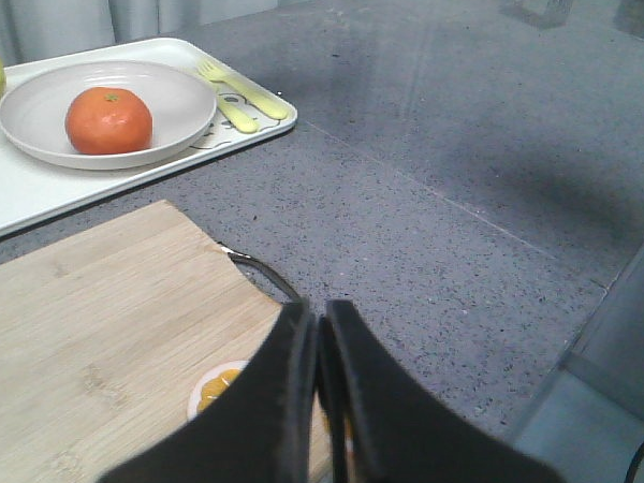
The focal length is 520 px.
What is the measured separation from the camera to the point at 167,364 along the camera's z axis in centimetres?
30.9

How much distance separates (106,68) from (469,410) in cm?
50.5

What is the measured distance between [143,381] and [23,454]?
6.4 centimetres

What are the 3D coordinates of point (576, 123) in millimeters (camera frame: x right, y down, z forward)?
(303, -140, 627)

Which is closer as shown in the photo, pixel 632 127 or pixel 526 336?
pixel 526 336

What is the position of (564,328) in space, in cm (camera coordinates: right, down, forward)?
(17.1, 6.1, 38.1)

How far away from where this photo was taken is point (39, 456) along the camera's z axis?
26.5 centimetres

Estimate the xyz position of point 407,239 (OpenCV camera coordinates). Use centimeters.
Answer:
(7.1, -0.1, 43.8)

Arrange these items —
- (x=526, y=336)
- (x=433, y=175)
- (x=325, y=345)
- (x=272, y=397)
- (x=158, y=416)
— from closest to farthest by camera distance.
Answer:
(x=272, y=397), (x=325, y=345), (x=158, y=416), (x=526, y=336), (x=433, y=175)

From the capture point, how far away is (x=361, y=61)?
2.352 feet

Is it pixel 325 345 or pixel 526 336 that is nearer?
pixel 325 345

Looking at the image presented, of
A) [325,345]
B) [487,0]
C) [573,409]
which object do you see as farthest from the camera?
[573,409]

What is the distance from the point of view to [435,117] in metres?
0.609

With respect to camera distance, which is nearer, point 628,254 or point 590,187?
point 628,254

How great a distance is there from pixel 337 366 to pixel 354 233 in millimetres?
342

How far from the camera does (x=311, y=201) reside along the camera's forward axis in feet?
1.528

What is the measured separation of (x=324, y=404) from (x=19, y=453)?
22.4cm

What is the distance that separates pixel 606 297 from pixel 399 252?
164 millimetres

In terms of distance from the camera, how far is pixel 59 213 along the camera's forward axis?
16.16 inches

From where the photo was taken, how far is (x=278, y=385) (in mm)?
84

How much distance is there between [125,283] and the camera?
13.86 inches

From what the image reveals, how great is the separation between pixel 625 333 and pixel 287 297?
3.621ft

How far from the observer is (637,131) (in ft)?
2.053
